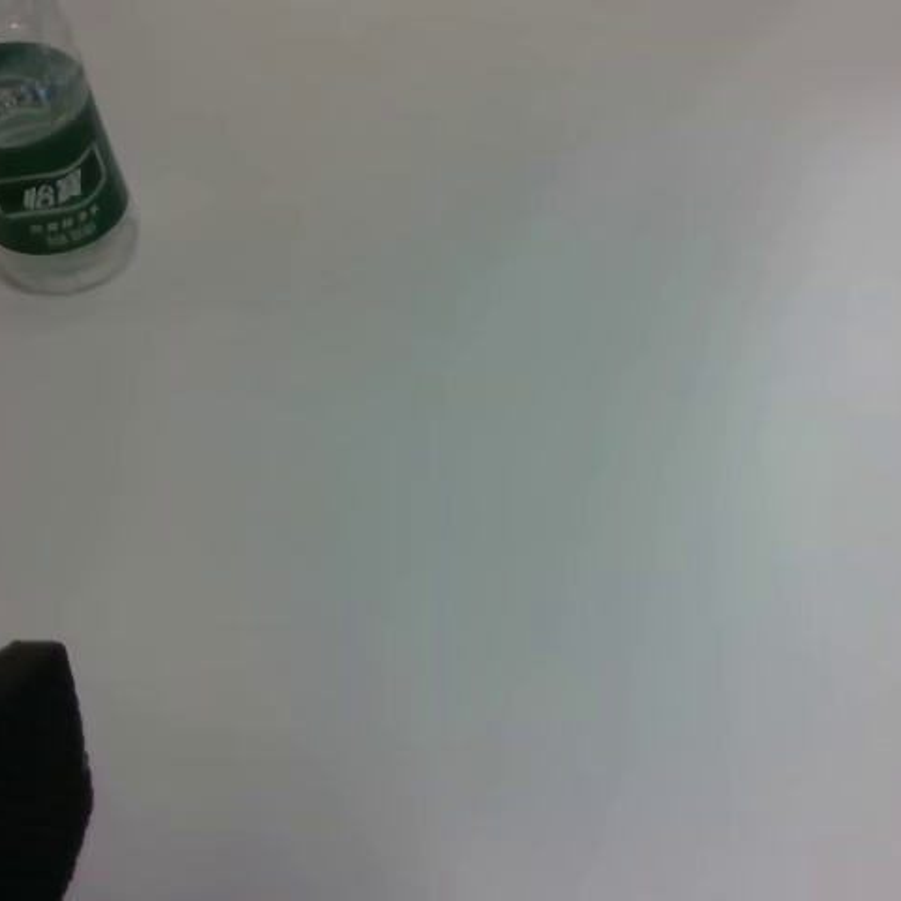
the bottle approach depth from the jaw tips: 12.5 inches
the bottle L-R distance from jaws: Left by 7.2 inches
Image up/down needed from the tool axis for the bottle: Up
